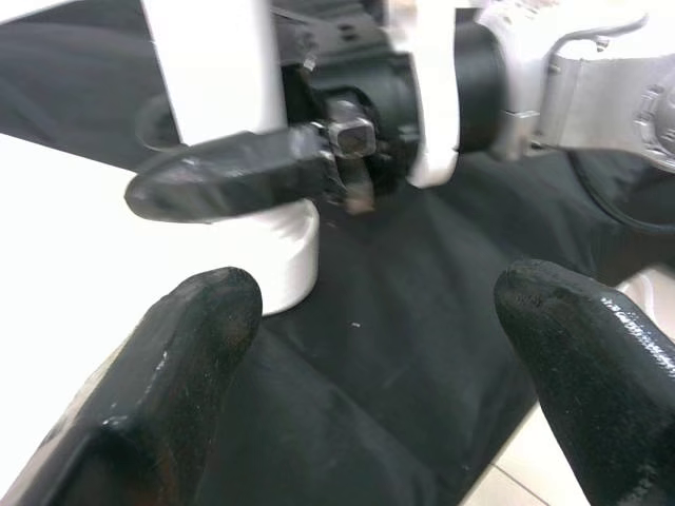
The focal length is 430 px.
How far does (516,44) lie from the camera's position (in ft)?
0.471

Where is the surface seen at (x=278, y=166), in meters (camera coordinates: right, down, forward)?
(-0.018, -0.025, 0.125)

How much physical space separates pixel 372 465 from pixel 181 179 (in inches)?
5.27

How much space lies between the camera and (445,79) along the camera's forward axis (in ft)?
0.451

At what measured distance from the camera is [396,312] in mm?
223

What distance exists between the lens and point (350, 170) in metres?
0.133

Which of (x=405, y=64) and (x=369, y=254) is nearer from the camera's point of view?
(x=405, y=64)

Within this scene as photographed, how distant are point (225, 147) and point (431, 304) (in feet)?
0.472

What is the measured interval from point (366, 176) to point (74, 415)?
0.103 meters

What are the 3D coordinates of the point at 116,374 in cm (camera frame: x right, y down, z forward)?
(-3.2, 1.8, 6.0)

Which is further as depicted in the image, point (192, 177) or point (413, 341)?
point (413, 341)

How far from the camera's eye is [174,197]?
0.122 meters

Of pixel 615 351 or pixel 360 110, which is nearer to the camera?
pixel 615 351

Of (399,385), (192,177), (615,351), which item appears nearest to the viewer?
(615,351)

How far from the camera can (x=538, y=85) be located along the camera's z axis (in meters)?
0.147

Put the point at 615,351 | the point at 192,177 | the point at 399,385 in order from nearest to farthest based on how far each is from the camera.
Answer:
the point at 615,351, the point at 192,177, the point at 399,385

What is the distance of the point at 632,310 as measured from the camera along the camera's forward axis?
68 mm

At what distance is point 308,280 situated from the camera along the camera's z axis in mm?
208

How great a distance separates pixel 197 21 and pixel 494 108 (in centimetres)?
10.0

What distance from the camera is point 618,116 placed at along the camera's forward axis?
0.146 m

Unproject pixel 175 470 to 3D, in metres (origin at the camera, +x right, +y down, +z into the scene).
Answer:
(-0.025, 0.033, 0.063)

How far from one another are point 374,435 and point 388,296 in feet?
0.238

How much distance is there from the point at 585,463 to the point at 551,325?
0.91 inches
